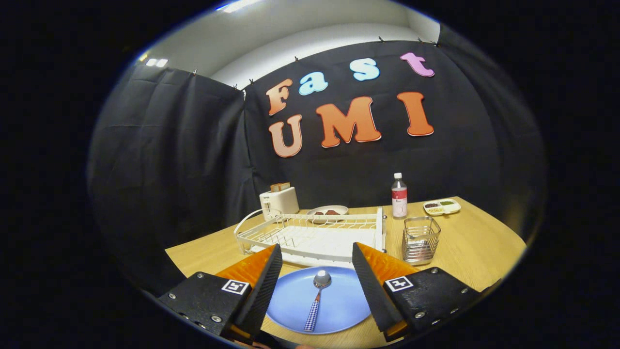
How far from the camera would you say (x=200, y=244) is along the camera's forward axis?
49.5cm

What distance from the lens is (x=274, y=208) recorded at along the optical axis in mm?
687

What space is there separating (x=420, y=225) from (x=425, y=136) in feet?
1.77

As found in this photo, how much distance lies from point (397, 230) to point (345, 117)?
0.73 meters

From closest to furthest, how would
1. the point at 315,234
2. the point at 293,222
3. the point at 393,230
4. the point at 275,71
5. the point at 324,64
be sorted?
the point at 393,230, the point at 315,234, the point at 293,222, the point at 324,64, the point at 275,71

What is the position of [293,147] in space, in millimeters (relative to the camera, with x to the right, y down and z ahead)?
(-136, -252, 1007)

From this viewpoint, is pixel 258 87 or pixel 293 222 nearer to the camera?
pixel 293 222

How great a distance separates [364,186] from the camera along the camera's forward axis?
32.44 inches

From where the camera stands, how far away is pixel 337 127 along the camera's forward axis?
2.820 ft

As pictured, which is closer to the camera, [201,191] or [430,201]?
[430,201]

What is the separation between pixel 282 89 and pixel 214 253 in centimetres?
125.6

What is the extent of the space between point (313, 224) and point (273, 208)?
0.20 meters

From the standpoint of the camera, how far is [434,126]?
2.011 ft

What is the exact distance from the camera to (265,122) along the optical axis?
1.10 metres

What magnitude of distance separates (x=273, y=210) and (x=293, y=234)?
20.5 cm

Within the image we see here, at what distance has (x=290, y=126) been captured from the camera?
1.00 metres

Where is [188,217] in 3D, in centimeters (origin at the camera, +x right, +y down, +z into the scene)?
(-80.5, 26.8, 75.7)

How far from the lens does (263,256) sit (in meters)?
0.12

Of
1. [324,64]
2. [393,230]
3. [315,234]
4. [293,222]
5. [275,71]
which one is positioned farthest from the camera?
[275,71]

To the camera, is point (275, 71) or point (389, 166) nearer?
point (389, 166)

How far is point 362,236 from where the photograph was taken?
0.43 meters

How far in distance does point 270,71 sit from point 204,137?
0.91 meters

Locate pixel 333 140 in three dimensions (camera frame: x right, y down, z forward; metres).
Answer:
(0.111, -0.264, 0.881)
